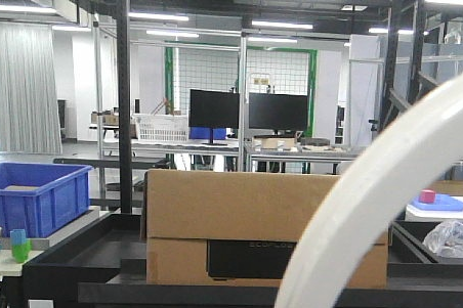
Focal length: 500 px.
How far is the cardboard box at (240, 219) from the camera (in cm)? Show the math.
True span ≈ 20.9 cm
Edges: (239, 284), (241, 172)
Span in the image = √((241 - 239)² + (284 - 172)²) = 112 px
Distance = focal length × true span / span in the image = 500 × 20.9 / 112 = 93.3 cm
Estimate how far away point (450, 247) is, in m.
1.70
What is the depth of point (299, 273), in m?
0.08
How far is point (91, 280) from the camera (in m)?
1.27
